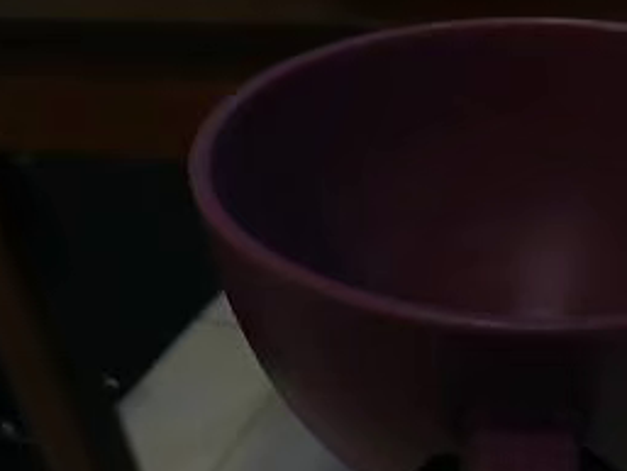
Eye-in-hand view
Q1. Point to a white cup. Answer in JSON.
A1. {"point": null}

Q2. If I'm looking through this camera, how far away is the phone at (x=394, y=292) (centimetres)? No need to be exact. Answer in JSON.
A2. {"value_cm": null}

Q3. Give a pixel on a maroon cup, and its distance along the optical axis in centimetres. Answer in JSON.
A3. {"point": [542, 250], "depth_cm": 18}

